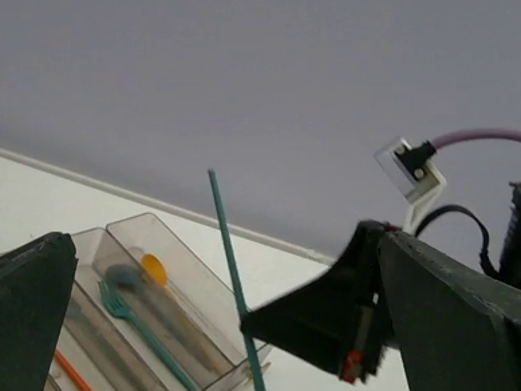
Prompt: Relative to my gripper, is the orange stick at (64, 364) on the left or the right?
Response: left

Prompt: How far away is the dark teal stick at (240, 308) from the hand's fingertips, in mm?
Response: 257

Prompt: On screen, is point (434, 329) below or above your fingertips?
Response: below

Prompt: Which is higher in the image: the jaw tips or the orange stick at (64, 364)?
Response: the jaw tips

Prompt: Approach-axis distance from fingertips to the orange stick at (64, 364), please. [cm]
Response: 10.1

